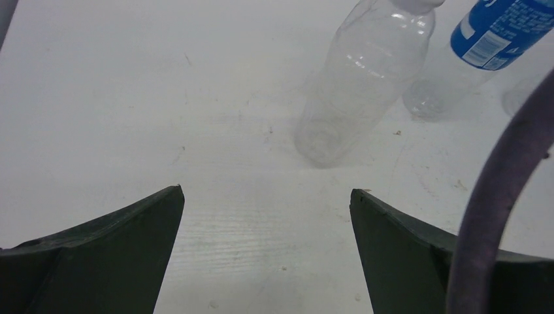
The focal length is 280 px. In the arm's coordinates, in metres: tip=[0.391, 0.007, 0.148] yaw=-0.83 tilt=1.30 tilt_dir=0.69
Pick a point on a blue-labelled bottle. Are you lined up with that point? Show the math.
Blue-labelled bottle: at (502, 26)
Where the gripper would land if lowered straight down: (245, 233)
Gap right in the image: about 0.199 m
Gap up in the image: about 0.158 m
Image right, in the arm's axes = (cos(yaw), sin(yaw)) = (cos(-0.83), sin(-0.83)) = (0.675, -0.738)
Image up, in the arm's axes = (-sin(yaw), cos(yaw)) = (0.738, 0.675)
Move = gap right * image right + gap up * image up = 0.199 * (0.675, -0.738) + 0.158 * (0.738, 0.675) = (0.251, -0.040) m
Target = tip + move = (0.391, 0.007) + (0.251, -0.040) = (0.642, -0.033) m
Distance to move = sqrt(0.251^2 + (-0.040)^2) = 0.254 m
Lined up (within 0.02 m)? 0.254 >= 0.02, so no
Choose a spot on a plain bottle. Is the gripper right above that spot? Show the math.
Plain bottle: at (377, 50)
Where the gripper would land if lowered straight down: (245, 233)
Gap right in the image: about 0.066 m
Gap up in the image: about 0.091 m
Image right, in the arm's axes = (cos(yaw), sin(yaw)) = (cos(-0.83), sin(-0.83)) = (0.675, -0.738)
Image up, in the arm's axes = (-sin(yaw), cos(yaw)) = (0.738, 0.675)
Move = gap right * image right + gap up * image up = 0.066 * (0.675, -0.738) + 0.091 * (0.738, 0.675) = (0.112, 0.013) m
Target = tip + move = (0.391, 0.007) + (0.112, 0.013) = (0.503, 0.020) m
Distance to move = sqrt(0.112^2 + 0.013^2) = 0.113 m
Lined up (within 0.02 m)? 0.113 >= 0.02, so no
